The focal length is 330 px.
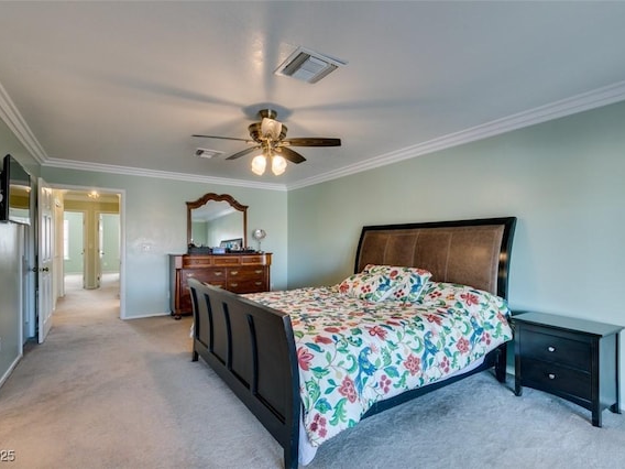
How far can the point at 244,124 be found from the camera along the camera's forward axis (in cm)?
330

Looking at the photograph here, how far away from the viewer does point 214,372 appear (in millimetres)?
3179

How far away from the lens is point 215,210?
612cm

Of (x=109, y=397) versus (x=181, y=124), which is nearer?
(x=109, y=397)

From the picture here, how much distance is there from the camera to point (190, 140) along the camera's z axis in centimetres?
383

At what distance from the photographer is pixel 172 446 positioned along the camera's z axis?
6.76 ft

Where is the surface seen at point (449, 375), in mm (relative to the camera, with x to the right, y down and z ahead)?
(1088, 1126, 2675)

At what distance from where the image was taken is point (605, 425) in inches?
94.3

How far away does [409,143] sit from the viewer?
4.02 meters

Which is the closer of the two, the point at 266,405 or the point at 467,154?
the point at 266,405

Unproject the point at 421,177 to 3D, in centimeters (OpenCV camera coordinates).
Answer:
(135, -70, 414)

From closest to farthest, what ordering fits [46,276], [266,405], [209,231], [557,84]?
[266,405]
[557,84]
[46,276]
[209,231]

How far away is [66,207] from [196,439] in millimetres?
9379

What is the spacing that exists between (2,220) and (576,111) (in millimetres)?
5012

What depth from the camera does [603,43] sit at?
6.80 feet

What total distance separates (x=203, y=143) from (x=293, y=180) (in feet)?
8.24

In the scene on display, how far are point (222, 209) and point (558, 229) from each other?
5.02 meters

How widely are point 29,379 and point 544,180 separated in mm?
5057

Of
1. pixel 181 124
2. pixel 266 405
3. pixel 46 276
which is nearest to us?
pixel 266 405

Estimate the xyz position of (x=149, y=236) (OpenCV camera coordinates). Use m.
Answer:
(-2.74, 0.03, 5.51)

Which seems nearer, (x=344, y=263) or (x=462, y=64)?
(x=462, y=64)

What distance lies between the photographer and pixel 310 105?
113 inches

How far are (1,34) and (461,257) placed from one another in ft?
13.0
